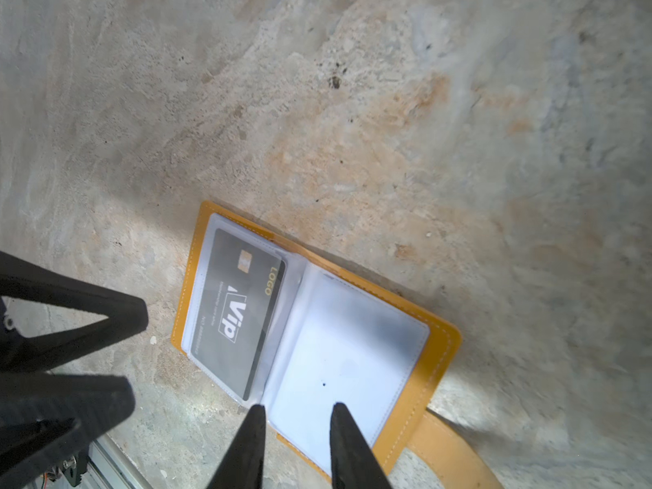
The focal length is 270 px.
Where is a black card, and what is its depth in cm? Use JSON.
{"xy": [245, 272], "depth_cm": 17.2}
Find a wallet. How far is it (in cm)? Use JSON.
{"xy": [297, 335], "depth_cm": 15.8}
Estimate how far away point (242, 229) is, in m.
0.17
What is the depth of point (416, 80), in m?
0.12
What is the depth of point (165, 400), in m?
0.23
